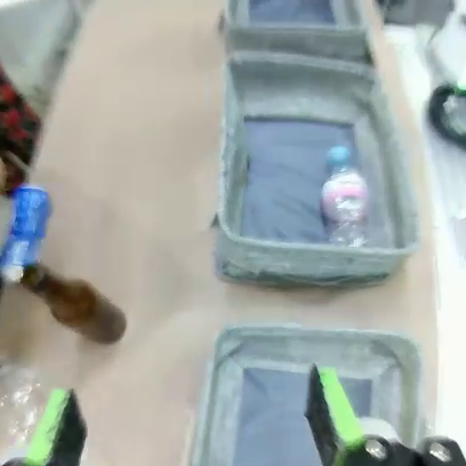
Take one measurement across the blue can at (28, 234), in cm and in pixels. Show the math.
Real size ≈ 4.9 cm
Edge pixels: (9, 230), (43, 238)
Apparent size = sqrt((43 - 9)^2 + (238 - 230)^2) = 35 px
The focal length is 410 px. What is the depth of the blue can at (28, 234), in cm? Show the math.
Depth = focal length * real size / apparent size = 410 * 4.9 / 35 = 57.4 cm
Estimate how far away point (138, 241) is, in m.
0.553
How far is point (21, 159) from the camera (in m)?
1.278
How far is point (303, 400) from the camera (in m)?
0.444
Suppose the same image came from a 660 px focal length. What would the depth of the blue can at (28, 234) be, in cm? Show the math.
Depth = focal length * real size / apparent size = 660 * 4.9 / 35 = 92.4 cm
